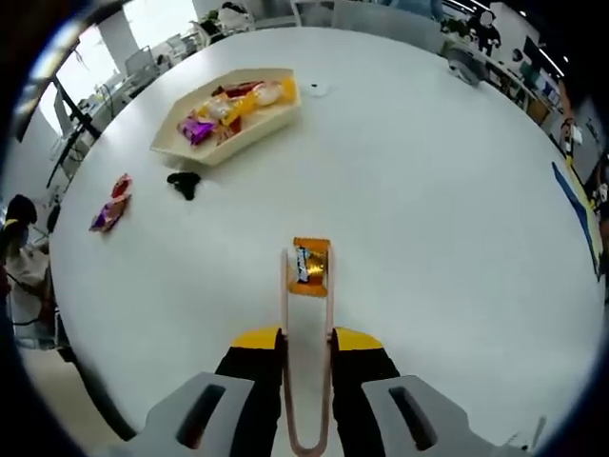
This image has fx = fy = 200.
How far is the surface at (213, 357) from me, looking through this camera? Use inches.
Answer:
5.0 inches
What's the range from the camera to the surface at (440, 113)? Use inches.
Answer:
8.6 inches
Which would the camera see as farther away: the surface at (181, 234) or the surface at (332, 115)?
Answer:
the surface at (332, 115)
